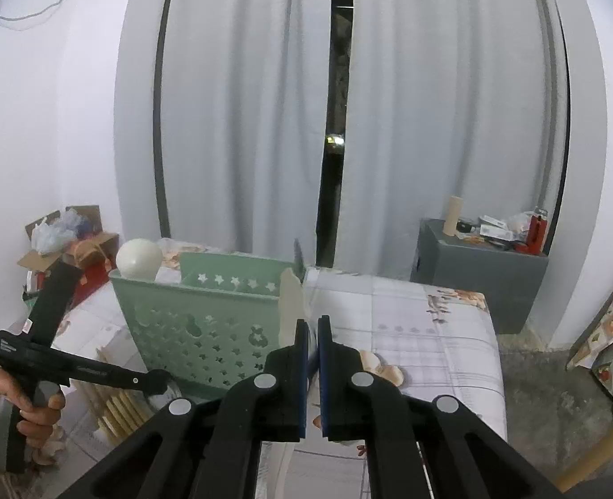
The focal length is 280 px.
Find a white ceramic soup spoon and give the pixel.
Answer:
(290, 309)

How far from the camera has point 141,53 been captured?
0.911 meters

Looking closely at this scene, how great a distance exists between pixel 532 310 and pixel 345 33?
1.581m

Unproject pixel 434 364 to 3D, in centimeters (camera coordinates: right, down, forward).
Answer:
(16.5, 14.6, 30.3)

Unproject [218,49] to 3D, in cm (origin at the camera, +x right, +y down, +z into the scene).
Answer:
(-41.1, -93.7, 98.9)

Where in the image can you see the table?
(425, 323)

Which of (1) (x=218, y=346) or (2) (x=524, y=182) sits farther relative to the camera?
(2) (x=524, y=182)

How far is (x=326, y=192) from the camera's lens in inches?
46.69

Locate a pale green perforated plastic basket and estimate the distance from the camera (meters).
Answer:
[206,323], 0.209 meters

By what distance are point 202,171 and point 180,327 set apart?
1189mm

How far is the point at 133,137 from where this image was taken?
106.5 centimetres

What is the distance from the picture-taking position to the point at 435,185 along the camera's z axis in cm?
113.0

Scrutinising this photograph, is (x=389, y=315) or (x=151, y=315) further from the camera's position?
(x=389, y=315)

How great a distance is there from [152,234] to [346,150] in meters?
1.090

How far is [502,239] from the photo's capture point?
0.950 meters

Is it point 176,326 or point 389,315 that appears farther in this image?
point 389,315

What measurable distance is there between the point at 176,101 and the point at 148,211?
592mm

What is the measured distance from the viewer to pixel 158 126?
3.898 ft

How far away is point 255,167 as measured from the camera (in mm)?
1153

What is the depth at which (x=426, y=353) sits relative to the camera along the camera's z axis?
0.323 m
